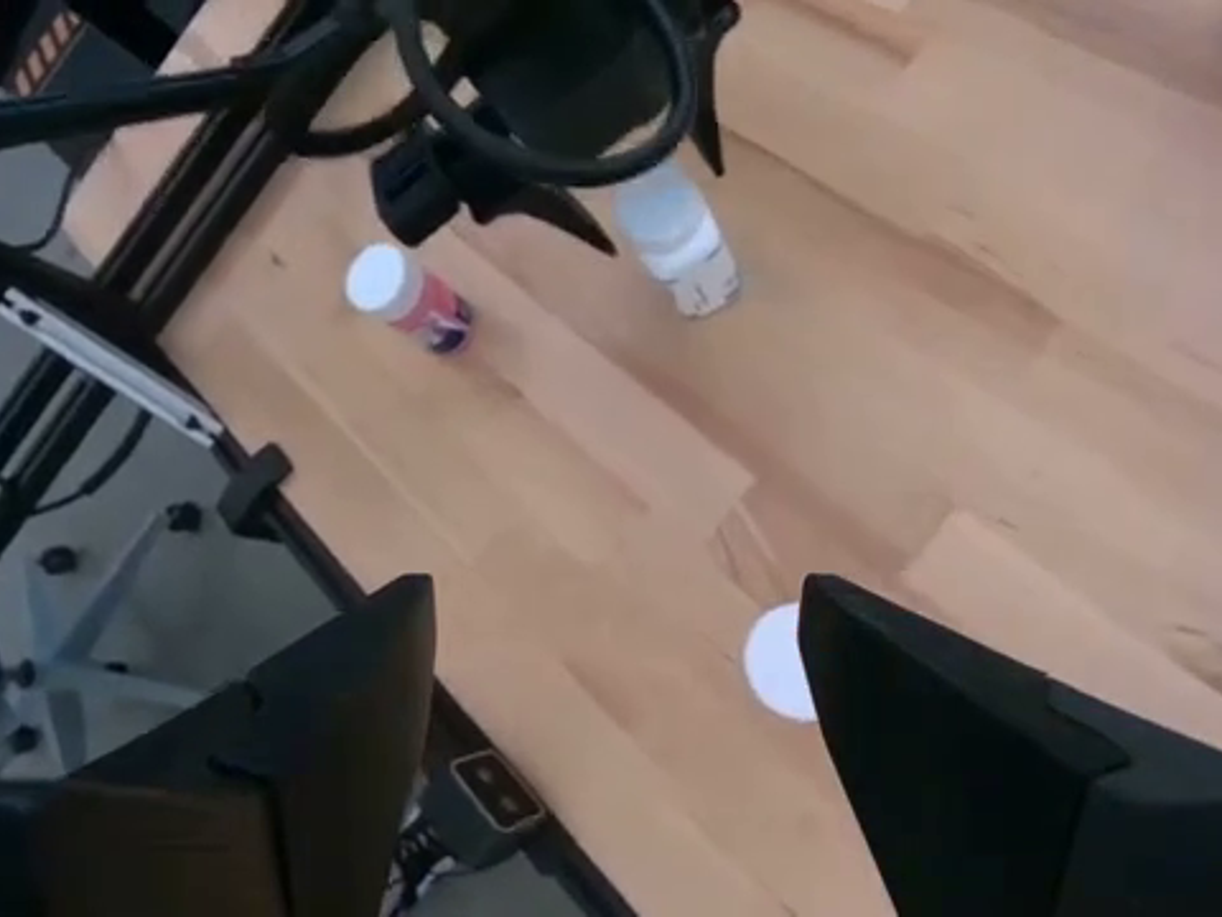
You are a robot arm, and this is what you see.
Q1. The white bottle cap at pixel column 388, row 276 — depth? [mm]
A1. about 431 mm

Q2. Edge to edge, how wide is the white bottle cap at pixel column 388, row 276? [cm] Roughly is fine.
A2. about 4 cm

